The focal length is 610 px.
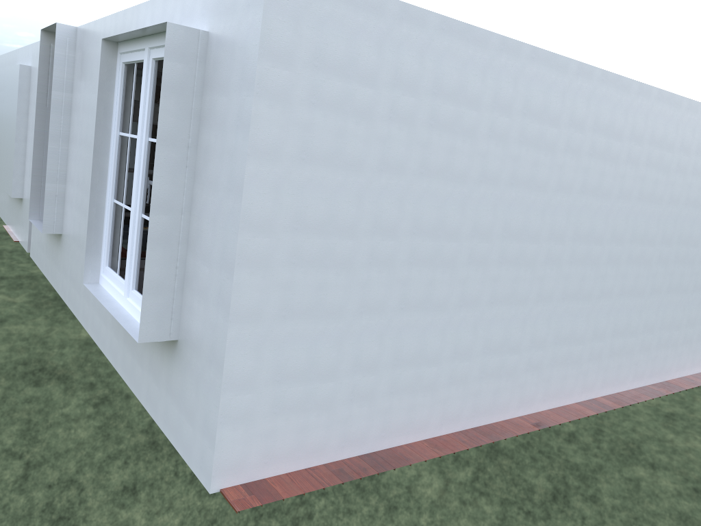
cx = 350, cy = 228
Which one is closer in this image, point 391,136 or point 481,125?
point 391,136

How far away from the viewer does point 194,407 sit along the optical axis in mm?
3758

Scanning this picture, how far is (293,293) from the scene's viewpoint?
3.62 meters

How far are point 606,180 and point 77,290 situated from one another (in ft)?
17.3

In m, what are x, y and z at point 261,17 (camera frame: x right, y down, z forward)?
(-0.47, -1.12, 3.20)

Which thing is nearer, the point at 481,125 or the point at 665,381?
the point at 481,125

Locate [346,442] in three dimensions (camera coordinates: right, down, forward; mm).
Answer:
(-25, 1438, 4095)

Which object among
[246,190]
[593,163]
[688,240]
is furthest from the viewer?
[688,240]

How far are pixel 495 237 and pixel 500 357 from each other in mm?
1031

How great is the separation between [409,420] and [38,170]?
5734 mm

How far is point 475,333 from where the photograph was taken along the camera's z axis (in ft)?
15.3

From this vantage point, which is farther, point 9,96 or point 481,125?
point 9,96

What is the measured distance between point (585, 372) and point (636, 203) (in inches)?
65.9

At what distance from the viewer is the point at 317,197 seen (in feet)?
11.8

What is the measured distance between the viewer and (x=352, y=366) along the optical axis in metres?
4.00

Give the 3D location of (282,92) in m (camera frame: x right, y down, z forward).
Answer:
(-0.37, -0.75, 3.34)

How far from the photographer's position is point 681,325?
6.73 metres

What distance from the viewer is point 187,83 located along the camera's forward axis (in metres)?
3.73

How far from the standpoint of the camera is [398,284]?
4107 millimetres

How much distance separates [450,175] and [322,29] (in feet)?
4.56

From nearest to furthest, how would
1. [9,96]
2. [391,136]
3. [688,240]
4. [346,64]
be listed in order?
[346,64], [391,136], [688,240], [9,96]

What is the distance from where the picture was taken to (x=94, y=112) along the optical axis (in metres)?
5.93

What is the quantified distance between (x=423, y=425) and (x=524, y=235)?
5.47ft
